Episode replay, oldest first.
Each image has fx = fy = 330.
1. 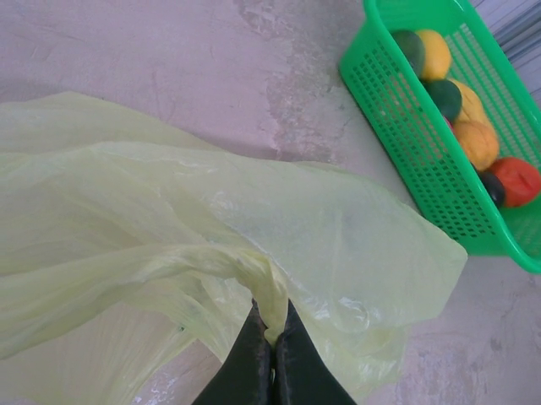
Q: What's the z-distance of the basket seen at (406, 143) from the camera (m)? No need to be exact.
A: 0.40 m or so.
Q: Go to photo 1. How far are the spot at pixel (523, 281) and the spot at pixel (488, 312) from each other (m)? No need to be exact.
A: That's roughly 0.12 m.
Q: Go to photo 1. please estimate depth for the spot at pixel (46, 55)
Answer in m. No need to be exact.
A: Its depth is about 0.27 m.
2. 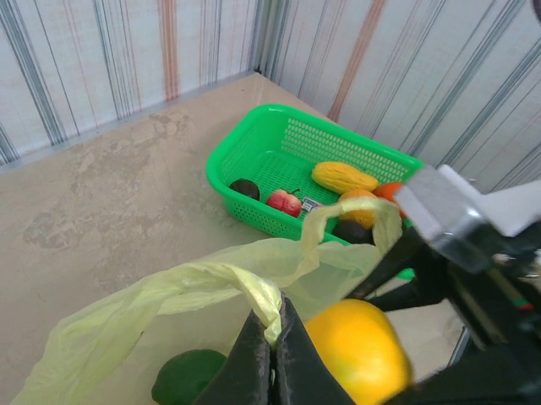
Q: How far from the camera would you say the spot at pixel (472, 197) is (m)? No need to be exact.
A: It's 0.14 m away.
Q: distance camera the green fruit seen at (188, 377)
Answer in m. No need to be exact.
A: Depth: 0.35 m.
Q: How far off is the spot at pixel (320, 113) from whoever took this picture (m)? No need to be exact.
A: Approximately 0.90 m.
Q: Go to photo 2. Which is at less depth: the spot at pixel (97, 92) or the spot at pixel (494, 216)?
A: The nearer one is the spot at pixel (494, 216).
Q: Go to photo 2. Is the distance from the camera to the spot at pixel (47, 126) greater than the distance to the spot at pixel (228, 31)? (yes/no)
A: no
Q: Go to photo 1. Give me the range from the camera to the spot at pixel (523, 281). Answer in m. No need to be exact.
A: 0.49 m or so.
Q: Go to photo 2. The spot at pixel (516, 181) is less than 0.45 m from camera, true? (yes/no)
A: no
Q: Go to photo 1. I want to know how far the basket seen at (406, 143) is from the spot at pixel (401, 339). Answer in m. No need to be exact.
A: The distance is about 0.22 m.
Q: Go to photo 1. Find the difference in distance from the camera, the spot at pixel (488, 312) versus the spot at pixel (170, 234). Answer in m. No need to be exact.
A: Something like 0.18 m.
